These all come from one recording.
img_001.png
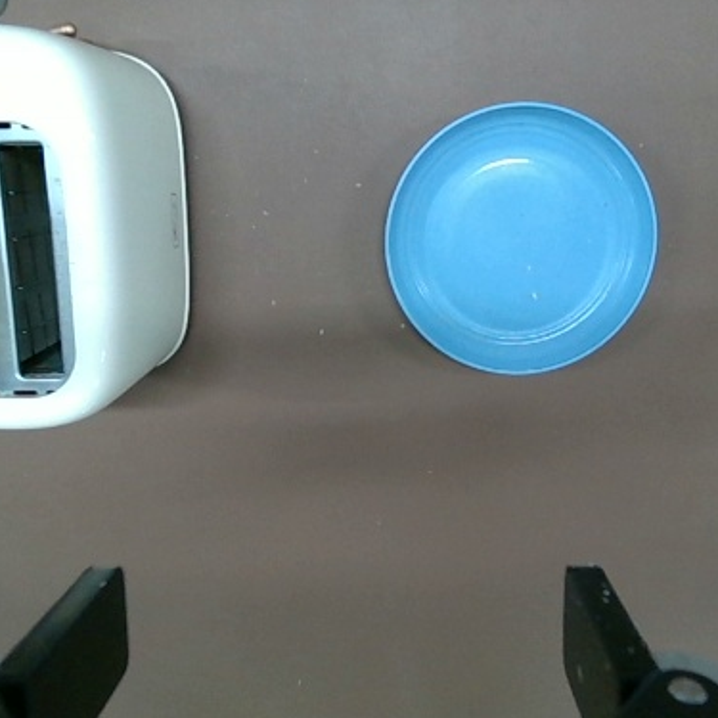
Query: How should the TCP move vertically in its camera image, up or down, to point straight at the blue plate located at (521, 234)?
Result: up
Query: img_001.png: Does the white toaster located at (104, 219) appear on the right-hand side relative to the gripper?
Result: no
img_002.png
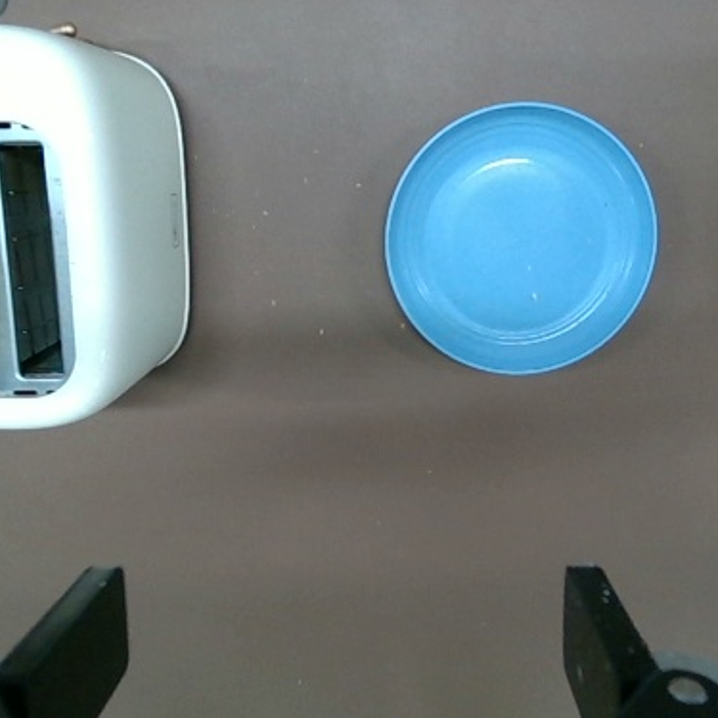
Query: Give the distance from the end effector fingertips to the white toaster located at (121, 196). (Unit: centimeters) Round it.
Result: approx. 31 cm
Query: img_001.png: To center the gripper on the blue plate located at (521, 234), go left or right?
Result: right
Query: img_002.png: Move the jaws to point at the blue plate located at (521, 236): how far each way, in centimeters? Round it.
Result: 10 cm right / 8 cm up
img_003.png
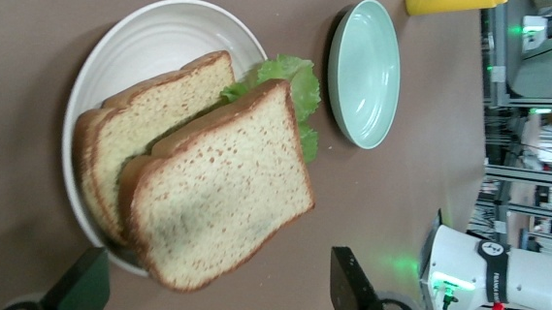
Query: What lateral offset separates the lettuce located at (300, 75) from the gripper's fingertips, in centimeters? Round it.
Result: 6 cm right
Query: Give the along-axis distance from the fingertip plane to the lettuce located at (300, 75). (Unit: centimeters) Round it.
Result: approx. 18 cm
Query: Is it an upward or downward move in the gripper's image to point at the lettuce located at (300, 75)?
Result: up
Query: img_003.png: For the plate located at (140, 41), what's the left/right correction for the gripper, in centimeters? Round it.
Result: 6 cm left
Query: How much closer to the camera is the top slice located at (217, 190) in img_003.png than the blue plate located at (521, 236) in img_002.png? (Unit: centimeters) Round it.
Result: 30 cm
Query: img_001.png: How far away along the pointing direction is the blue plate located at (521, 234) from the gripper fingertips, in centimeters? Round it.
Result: approx. 40 cm
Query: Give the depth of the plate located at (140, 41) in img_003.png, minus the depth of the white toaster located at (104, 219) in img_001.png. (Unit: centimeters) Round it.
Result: -14 cm
